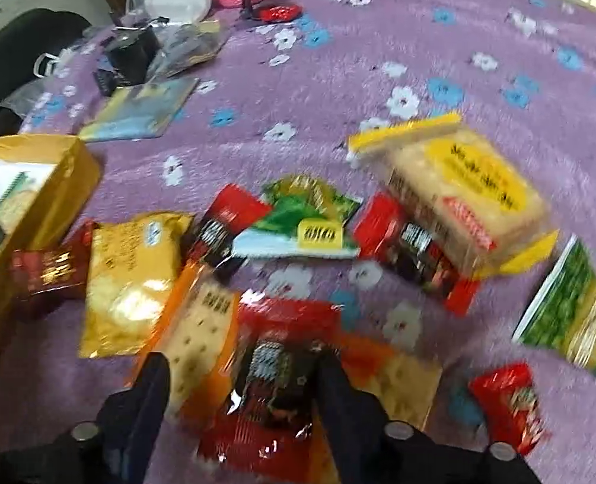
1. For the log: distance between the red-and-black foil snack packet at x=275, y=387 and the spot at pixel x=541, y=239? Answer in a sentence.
I get 13.7 centimeters.
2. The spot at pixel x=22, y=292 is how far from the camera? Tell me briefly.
About 17.8 centimeters.
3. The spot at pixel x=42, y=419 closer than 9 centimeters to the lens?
No.
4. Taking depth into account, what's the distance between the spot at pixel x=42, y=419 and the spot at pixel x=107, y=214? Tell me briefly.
approx 14.6 centimeters
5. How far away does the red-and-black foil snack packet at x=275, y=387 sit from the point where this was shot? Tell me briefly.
Estimated at 10.9 centimeters.
